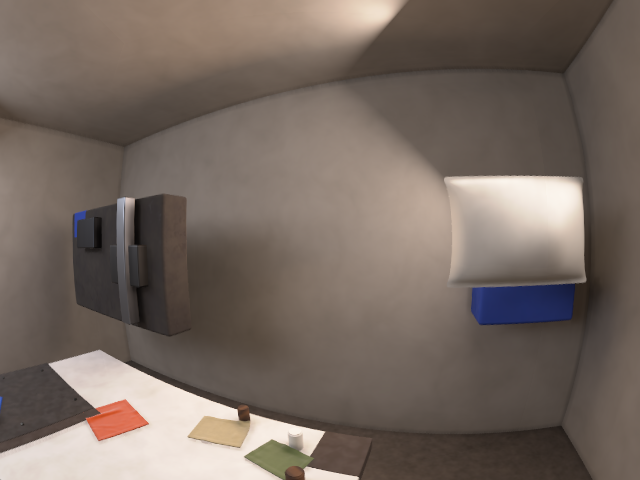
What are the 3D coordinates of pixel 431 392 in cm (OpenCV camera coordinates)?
(76.4, 104.5, 170.1)

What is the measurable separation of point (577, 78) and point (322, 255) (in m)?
2.214

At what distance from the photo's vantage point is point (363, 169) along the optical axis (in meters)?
1.868

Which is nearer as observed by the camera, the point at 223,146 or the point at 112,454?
the point at 112,454

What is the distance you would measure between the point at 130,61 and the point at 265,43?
0.902 meters

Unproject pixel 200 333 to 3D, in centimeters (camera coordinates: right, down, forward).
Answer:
(-107.6, 84.2, 237.3)

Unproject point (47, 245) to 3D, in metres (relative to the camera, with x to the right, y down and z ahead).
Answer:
(-2.665, 0.054, 1.953)

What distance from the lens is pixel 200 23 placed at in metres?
1.161

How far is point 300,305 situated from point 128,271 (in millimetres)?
1177

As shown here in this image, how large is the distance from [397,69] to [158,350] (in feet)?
11.093

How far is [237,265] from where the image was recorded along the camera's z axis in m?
2.213

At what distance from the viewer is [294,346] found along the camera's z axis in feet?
6.720

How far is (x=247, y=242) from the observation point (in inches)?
85.78

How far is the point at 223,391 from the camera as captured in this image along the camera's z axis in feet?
7.558

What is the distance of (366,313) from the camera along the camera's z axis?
1.865 metres

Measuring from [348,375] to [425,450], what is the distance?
31.05 inches

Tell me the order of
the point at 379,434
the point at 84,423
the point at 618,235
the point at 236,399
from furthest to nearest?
the point at 236,399 → the point at 379,434 → the point at 618,235 → the point at 84,423

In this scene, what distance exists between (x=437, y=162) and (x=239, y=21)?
1444 mm

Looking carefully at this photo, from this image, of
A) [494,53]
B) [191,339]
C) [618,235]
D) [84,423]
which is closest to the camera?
[84,423]

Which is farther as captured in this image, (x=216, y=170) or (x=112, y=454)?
(x=216, y=170)

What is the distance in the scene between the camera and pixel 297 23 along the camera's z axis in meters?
1.264

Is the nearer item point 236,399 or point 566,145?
point 566,145

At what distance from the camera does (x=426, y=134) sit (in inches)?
67.69
